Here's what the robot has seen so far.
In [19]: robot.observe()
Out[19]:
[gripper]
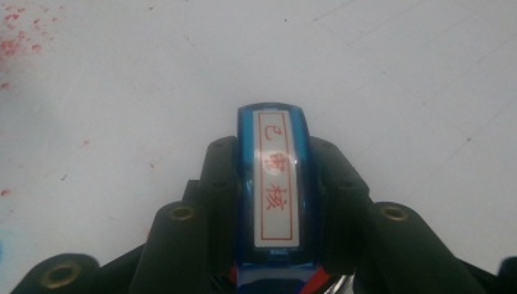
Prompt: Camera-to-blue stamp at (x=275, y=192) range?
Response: around 88 millimetres

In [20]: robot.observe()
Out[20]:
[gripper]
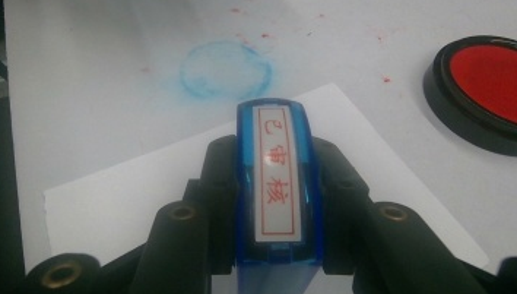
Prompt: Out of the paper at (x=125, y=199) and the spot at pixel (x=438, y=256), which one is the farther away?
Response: the paper at (x=125, y=199)

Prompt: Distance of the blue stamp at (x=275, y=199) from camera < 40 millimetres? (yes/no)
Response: no

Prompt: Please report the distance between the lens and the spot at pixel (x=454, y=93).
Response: around 152 millimetres

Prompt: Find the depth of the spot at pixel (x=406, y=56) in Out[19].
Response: around 209 millimetres

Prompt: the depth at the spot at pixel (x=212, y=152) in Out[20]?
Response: around 91 millimetres

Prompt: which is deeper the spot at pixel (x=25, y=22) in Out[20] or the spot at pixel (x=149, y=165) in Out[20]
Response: the spot at pixel (x=25, y=22) in Out[20]

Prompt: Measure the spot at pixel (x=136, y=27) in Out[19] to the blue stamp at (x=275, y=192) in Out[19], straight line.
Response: around 170 millimetres

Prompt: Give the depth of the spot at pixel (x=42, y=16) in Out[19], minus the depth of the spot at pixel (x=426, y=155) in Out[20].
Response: 56 millimetres

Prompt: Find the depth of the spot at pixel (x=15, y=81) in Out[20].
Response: around 158 millimetres

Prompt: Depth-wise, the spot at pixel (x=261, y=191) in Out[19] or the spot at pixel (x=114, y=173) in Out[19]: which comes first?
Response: the spot at pixel (x=261, y=191) in Out[19]

